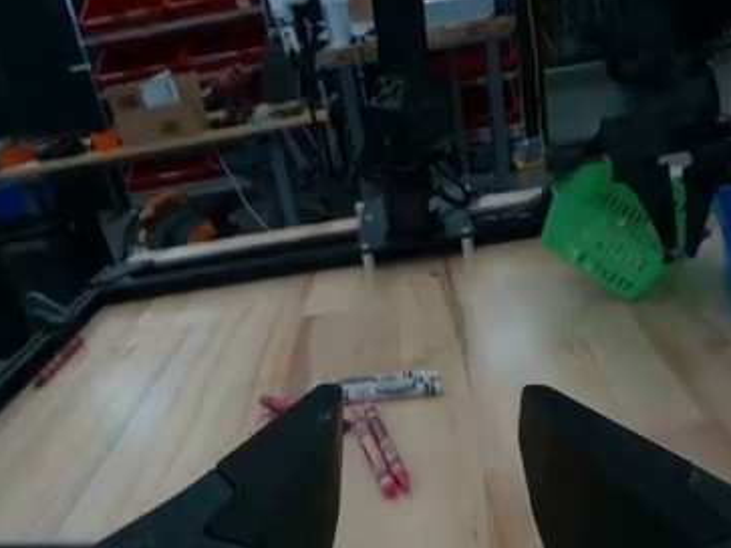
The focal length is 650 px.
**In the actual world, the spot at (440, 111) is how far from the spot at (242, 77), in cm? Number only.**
253.2

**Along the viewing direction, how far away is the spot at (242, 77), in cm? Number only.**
300.2

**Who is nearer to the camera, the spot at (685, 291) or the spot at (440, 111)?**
spot at (685, 291)

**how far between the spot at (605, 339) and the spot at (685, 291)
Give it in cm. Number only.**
10.2

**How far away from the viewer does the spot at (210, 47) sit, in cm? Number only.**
374.0

